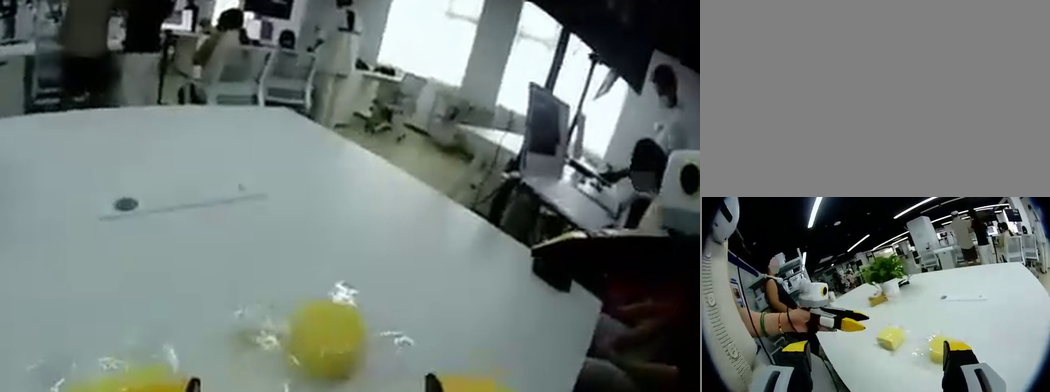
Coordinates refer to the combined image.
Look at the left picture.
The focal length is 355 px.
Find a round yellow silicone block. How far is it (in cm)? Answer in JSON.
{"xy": [326, 335], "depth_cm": 31.8}
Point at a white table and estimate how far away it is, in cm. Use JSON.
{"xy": [24, 267], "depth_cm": 31.7}
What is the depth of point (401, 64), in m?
5.25
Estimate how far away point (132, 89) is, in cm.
251.1
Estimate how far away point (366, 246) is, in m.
0.55
